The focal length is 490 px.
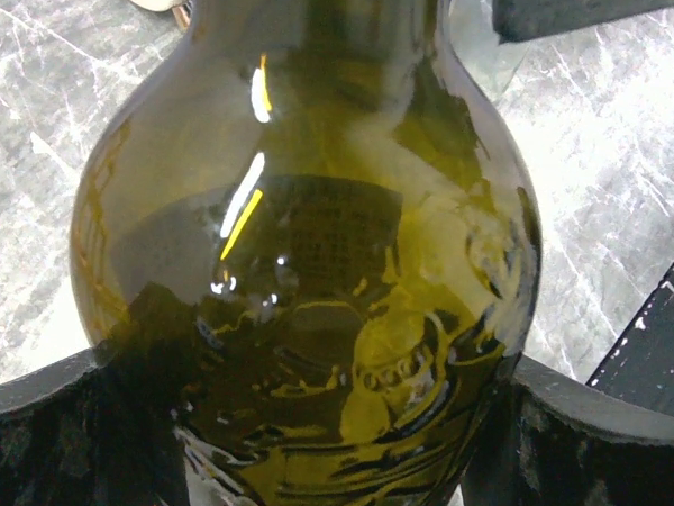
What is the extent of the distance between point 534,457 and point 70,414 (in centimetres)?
7.9

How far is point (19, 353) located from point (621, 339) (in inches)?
16.51

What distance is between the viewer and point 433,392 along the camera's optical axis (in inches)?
3.22

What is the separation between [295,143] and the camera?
0.075 m

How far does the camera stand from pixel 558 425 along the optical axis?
74 mm

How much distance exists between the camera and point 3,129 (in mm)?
380

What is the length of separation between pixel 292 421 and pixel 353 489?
21 mm

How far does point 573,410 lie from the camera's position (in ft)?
0.249

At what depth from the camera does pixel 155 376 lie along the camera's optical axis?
8.3 centimetres

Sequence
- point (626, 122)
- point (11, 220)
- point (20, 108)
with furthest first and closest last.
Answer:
point (626, 122) > point (20, 108) > point (11, 220)

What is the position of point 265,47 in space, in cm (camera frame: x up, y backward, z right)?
(3.2, -7.6, -1.1)

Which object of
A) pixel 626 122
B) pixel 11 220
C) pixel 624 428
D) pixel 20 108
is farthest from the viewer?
pixel 626 122

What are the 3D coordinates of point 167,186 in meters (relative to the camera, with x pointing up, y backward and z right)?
(0.011, -0.077, -0.027)

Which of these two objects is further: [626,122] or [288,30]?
[626,122]

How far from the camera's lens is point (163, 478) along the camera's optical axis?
0.098m

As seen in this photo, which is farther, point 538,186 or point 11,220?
point 538,186

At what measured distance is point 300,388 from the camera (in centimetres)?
7.6

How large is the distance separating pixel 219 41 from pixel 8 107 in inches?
15.91

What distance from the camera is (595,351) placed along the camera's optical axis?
1.127 feet

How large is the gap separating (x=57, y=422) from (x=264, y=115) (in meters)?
0.058

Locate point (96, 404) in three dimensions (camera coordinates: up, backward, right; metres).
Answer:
(-0.028, -0.087, -0.044)

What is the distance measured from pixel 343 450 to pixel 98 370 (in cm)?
5.0

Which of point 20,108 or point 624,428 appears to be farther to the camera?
point 20,108
